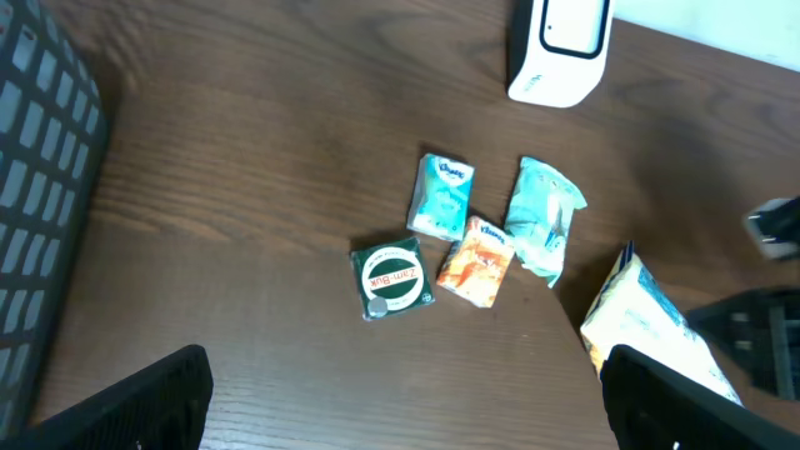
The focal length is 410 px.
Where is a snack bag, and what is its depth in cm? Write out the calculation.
Position in the image: (479, 260)
Edges: (462, 297), (495, 227)
Size in pixels = √((495 − 462)² + (297 − 227)²) = 77 px
True size ≈ 7.4 cm
Depth = focal length × true size / size in pixels = 410 × 7.4 / 77 = 39.4 cm
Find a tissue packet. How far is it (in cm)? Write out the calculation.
Position in the image: (545, 199)
Edges: (509, 211), (568, 232)
Size in pixels = √((568 − 509)² + (232 − 211)²) = 63 px
True size ≈ 6.0 cm
Depth = focal length × true size / size in pixels = 410 × 6.0 / 63 = 39.0 cm
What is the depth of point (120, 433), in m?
0.071
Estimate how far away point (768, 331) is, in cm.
27.4
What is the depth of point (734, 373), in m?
0.450
